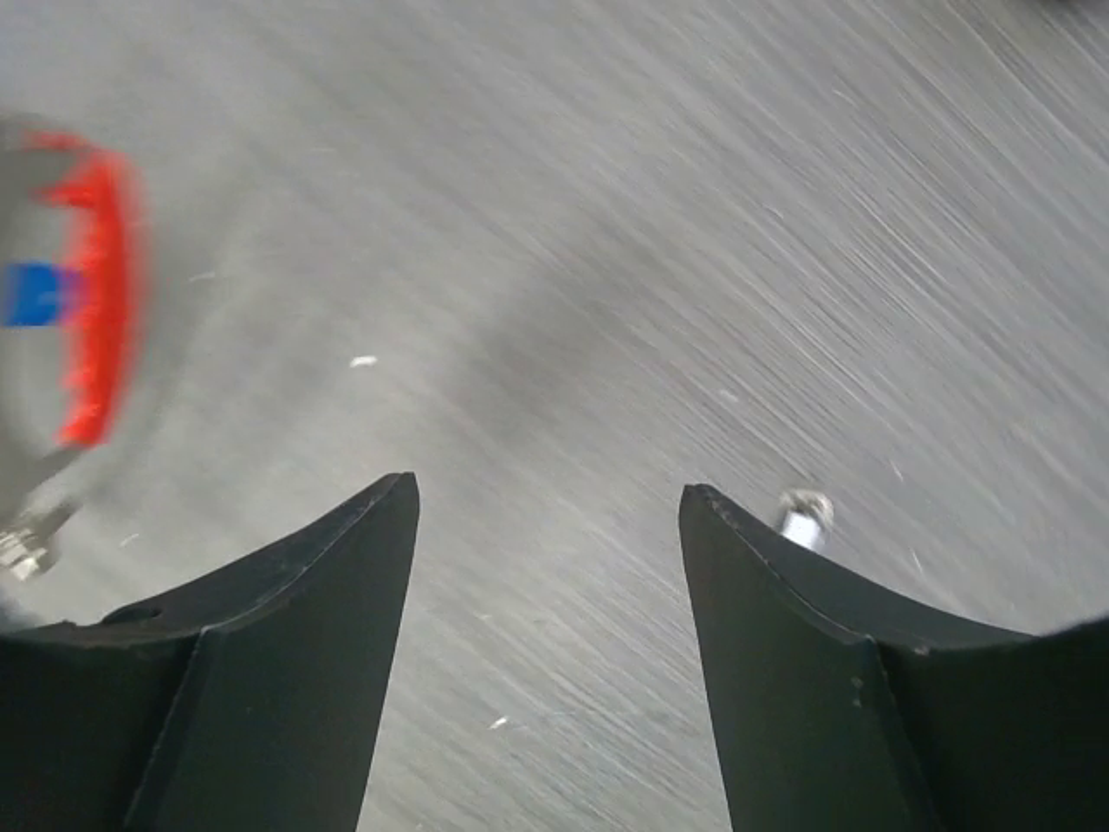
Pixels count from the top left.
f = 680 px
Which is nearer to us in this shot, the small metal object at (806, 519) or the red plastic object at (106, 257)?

the red plastic object

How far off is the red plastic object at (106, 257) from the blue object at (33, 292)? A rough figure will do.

4 cm

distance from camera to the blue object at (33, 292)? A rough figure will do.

29 cm

